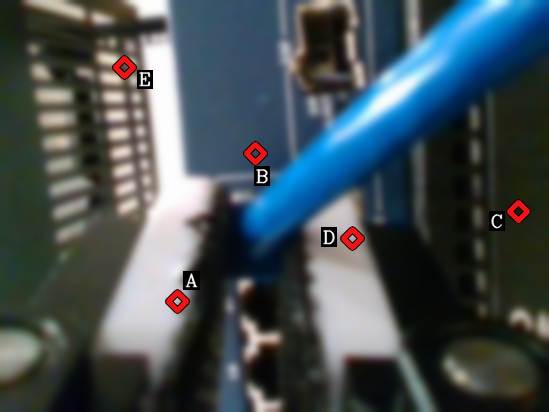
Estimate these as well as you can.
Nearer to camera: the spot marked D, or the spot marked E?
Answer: The spot marked D
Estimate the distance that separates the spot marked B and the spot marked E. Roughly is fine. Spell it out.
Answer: Four hundred thirty-eight millimetres
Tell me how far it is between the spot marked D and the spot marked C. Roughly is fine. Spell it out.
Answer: Thirty-six millimetres
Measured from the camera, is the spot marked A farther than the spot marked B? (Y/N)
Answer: N
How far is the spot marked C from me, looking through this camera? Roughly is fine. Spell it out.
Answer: One hundred three millimetres
